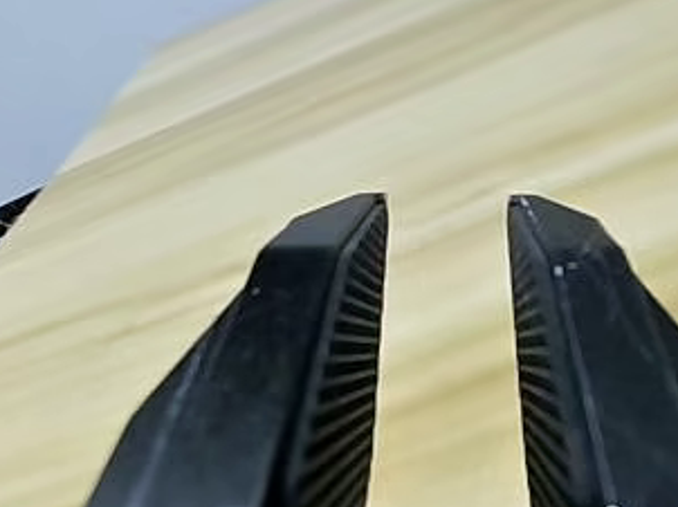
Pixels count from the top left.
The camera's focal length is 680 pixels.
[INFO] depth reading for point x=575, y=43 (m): 0.356
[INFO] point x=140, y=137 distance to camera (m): 0.598
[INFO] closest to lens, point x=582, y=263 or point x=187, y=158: point x=582, y=263
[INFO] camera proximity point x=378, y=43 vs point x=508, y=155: point x=508, y=155
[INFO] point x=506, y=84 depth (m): 0.361
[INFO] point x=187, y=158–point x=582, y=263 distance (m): 0.462
